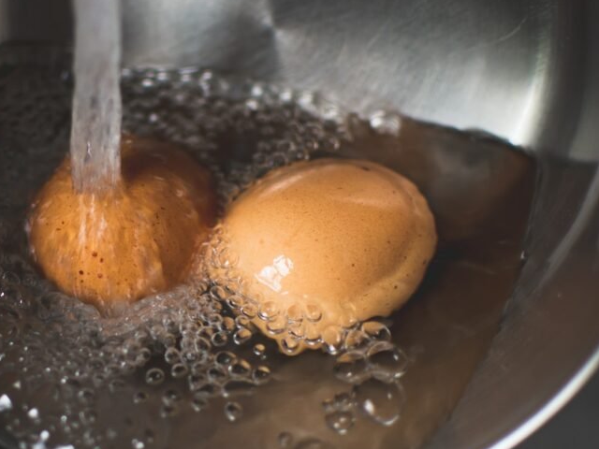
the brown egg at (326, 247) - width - 4.1 centimeters
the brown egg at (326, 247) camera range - 32.7 centimeters
